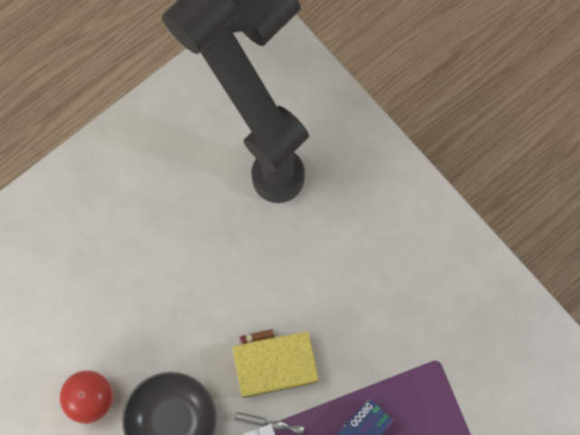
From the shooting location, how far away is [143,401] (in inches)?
60.69

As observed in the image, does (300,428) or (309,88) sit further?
(309,88)

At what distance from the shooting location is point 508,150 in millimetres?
2344

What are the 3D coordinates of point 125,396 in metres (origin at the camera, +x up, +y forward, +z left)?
(-0.258, 1.555, 0.237)

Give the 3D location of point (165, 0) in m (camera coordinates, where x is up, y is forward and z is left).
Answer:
(0.490, 2.435, 0.281)

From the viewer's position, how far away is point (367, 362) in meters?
1.565

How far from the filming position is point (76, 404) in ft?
4.875

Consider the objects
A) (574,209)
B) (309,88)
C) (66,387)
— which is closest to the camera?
(66,387)

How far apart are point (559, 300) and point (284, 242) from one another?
88.2cm

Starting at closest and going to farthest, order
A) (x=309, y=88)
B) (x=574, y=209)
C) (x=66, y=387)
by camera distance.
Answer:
1. (x=66, y=387)
2. (x=309, y=88)
3. (x=574, y=209)

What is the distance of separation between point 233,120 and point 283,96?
0.281 feet

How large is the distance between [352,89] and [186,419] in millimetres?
559

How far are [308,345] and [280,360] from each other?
0.045m

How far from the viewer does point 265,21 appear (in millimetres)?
1331

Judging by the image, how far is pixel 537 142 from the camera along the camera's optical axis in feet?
7.706

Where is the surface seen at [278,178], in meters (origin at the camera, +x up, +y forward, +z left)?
(0.057, 1.550, 0.016)

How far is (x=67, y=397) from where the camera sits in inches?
58.70

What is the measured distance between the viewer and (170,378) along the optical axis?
1.539 m

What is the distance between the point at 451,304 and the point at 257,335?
289mm

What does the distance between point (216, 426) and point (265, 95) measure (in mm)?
476

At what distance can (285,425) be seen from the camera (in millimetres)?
1532

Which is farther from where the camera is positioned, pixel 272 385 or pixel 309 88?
pixel 309 88
